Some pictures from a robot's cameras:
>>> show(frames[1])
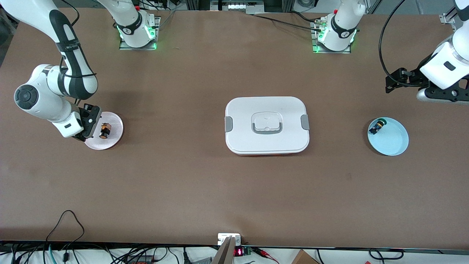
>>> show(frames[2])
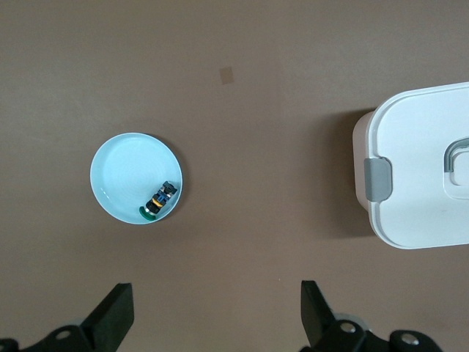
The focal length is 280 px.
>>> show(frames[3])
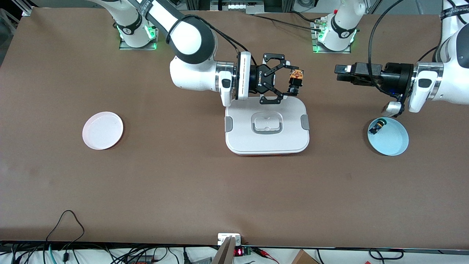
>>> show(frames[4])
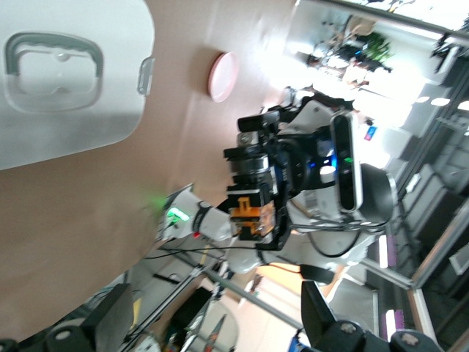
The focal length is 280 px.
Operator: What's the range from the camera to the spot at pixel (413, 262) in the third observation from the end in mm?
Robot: 591
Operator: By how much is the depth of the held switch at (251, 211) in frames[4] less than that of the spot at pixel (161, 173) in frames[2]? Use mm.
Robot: 333
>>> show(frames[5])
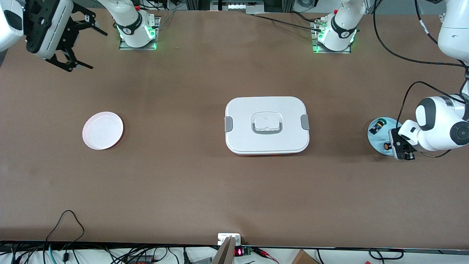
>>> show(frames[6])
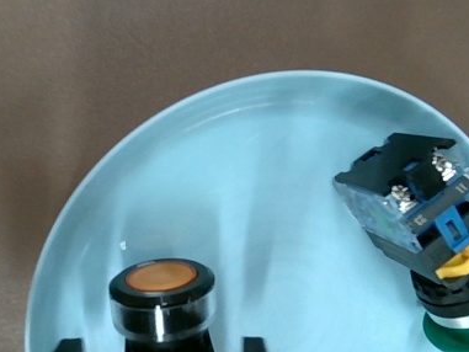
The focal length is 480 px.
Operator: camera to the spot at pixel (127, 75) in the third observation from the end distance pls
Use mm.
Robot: 440
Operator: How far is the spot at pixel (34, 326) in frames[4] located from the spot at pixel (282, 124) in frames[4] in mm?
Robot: 810
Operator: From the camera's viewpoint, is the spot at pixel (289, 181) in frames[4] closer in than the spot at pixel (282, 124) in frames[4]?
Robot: yes
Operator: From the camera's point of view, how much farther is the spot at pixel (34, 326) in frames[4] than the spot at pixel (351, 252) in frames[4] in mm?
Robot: 103
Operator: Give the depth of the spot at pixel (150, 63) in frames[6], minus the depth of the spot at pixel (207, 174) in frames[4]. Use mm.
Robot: -1182
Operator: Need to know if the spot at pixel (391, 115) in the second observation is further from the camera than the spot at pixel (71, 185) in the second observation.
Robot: no
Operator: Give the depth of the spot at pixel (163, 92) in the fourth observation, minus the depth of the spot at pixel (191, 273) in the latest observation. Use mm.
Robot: 625
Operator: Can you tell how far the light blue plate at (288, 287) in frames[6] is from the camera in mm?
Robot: 184
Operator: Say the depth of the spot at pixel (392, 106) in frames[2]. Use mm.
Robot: 393
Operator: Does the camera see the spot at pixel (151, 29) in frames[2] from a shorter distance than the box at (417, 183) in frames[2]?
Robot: no
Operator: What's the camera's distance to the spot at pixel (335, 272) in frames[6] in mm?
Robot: 188
